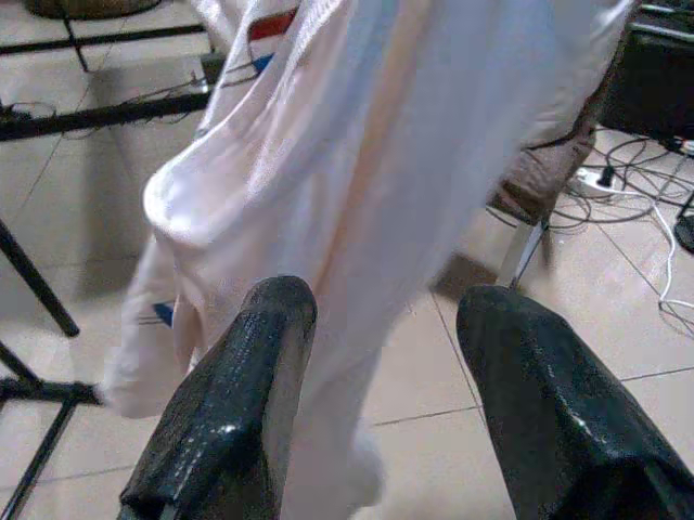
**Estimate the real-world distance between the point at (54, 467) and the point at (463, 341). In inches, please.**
35.4 in

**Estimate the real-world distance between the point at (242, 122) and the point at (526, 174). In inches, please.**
25.4 in

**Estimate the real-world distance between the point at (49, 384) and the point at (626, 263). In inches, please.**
51.5 in

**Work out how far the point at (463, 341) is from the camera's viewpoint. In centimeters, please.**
10.3 cm

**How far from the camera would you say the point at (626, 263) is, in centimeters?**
111.1 cm

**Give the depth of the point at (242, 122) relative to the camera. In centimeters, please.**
17.7 cm

